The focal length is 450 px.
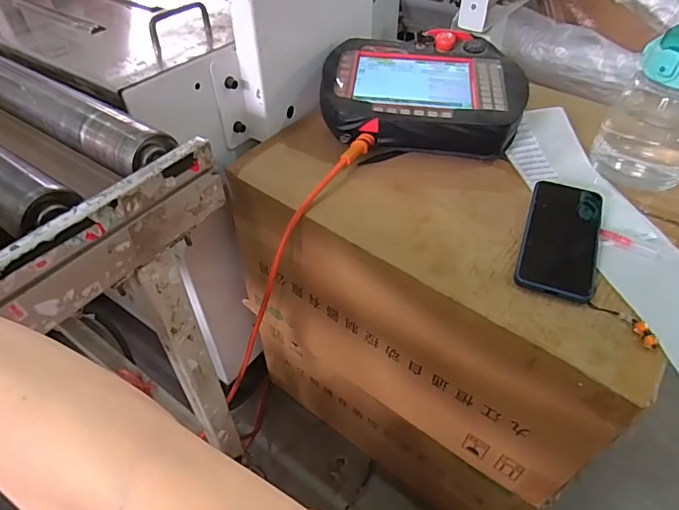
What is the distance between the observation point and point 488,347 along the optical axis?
47.5cm

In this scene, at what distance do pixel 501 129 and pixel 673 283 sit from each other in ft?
0.862

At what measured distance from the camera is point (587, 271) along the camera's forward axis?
480 millimetres

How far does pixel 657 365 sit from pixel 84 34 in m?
0.797

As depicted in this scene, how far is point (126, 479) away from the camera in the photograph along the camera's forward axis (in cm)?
18.1

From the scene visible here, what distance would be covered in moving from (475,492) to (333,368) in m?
0.301

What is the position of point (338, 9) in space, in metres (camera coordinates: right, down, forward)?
(-0.002, -0.366, 0.677)

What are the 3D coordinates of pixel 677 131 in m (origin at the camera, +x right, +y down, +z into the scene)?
(0.431, -0.157, 0.580)

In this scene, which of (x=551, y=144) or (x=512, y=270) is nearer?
(x=512, y=270)

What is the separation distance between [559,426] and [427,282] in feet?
0.675

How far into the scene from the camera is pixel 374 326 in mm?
587

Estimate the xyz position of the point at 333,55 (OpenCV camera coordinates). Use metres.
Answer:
(-0.009, -0.297, 0.676)

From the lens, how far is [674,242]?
51.8cm

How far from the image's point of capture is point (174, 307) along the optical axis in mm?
486

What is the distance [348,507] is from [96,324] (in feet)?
2.227

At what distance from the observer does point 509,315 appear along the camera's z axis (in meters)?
0.459

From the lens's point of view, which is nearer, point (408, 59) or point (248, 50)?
point (248, 50)

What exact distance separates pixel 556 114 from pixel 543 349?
403mm

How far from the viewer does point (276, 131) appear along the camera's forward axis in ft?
2.238

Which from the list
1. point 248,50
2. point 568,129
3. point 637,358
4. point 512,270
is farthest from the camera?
point 568,129

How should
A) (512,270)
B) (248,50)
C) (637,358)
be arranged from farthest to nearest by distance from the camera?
(248,50) > (512,270) > (637,358)

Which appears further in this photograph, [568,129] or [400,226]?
[568,129]

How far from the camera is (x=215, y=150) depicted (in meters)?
0.654
